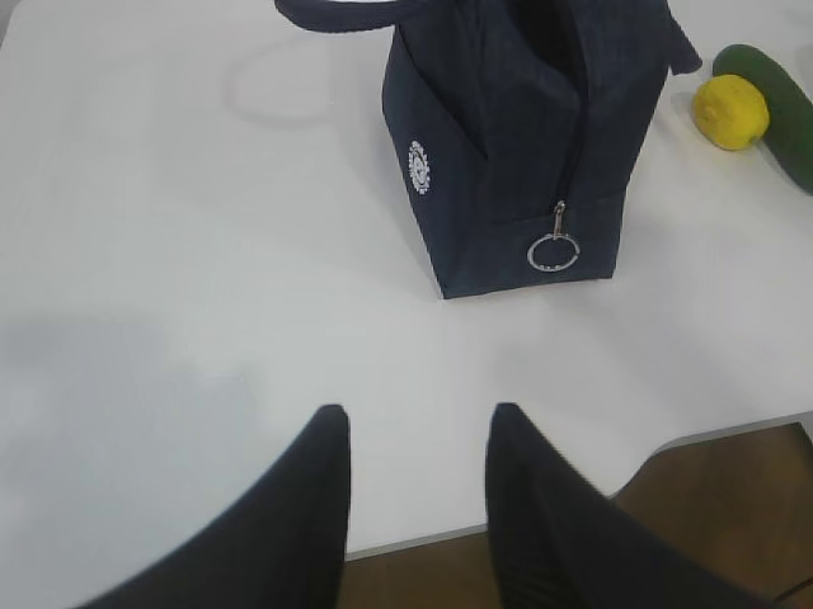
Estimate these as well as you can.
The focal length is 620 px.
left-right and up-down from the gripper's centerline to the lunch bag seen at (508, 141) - Right by 0.048 m, up by 0.026 m.
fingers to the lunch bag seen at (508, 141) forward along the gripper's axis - 0.224 m.
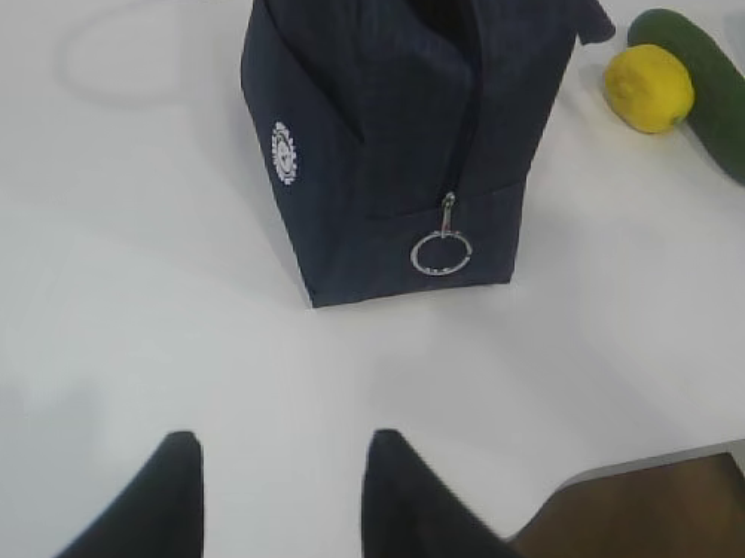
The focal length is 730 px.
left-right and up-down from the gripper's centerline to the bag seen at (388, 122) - Right by 0.048 m, up by 0.026 m.
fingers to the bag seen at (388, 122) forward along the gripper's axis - 0.224 m.
